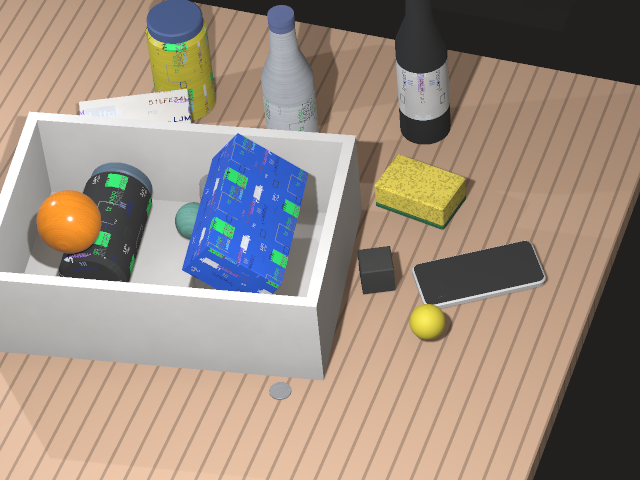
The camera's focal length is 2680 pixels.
If you measured from the camera, how much farther would the spot at pixel (x=382, y=29) be than the coin @ (x=280, y=390)? Round it. Spell it out. -> one hundred forty-nine centimetres
Along the viewing direction, how far away is the ball @ (x=427, y=321)? Round it. Spell it out. -> two hundred ninety-three centimetres
please estimate depth for the phone @ (x=479, y=274)
Round it. Spell it out. -> three hundred centimetres
Is the spot at pixel (x=65, y=295) set back farther from the camera than the spot at pixel (x=207, y=0)? Yes or no? -> no
Depth estimate for the spot at pixel (x=422, y=186), please. Round it. Spell it out. -> three hundred seven centimetres
The spot at pixel (x=262, y=225) is less than 120 centimetres from camera, true? Yes or no? -> no
Give me the depth of the spot at pixel (x=274, y=208). Round it. Spell it out. -> two hundred ninety-five centimetres
What's the depth of the box @ (x=245, y=219) in this frame? Round it. Spell it out. -> two hundred ninety-one centimetres
